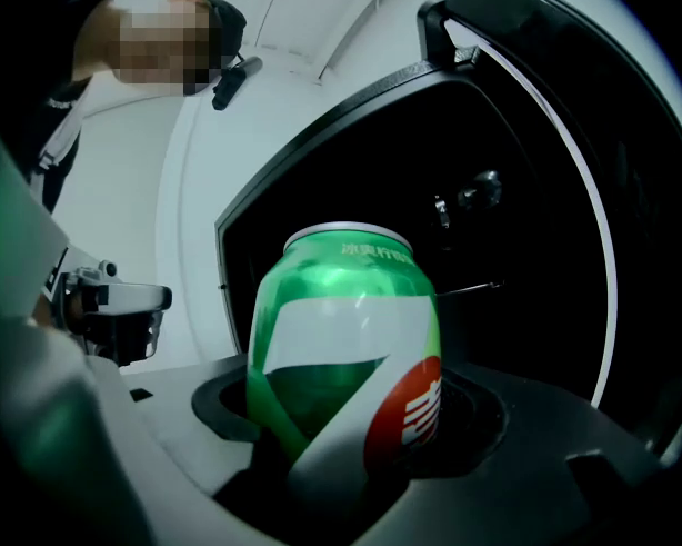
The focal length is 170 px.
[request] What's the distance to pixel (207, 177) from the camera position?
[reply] Maybe 0.558 meters.
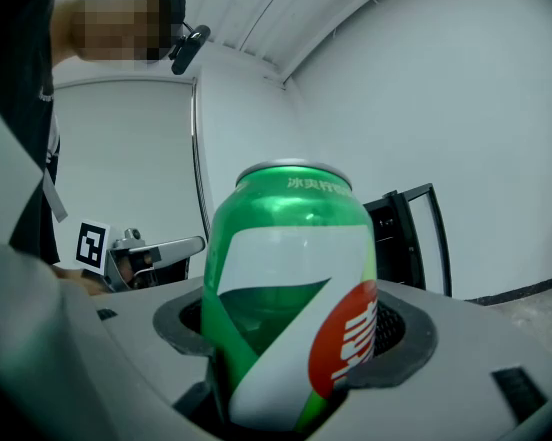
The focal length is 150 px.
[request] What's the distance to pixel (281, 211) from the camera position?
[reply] Maybe 0.060 meters.
